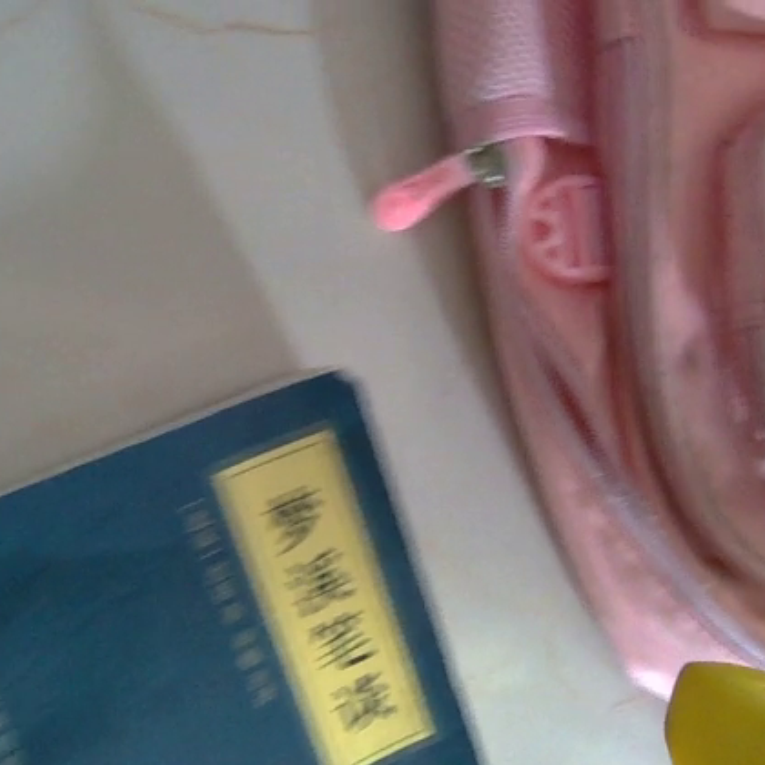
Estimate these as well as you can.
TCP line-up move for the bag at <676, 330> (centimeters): right 11.4, then up 0.7
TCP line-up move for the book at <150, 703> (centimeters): left 3.7, then down 6.2
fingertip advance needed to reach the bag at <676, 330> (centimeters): 14.1
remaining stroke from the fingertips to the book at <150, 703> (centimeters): 5.9
